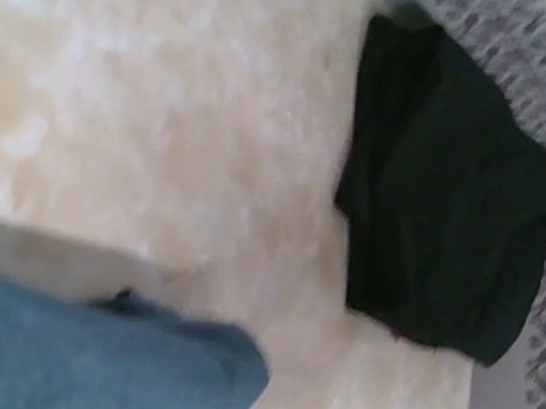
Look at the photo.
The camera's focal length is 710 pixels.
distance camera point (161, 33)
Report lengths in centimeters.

34.9 centimeters

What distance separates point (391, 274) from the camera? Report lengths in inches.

20.0 inches

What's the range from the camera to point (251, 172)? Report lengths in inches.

16.2 inches

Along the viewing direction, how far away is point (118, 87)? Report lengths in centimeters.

32.1 centimeters

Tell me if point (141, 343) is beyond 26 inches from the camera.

no

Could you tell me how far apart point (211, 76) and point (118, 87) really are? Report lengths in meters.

0.073 meters

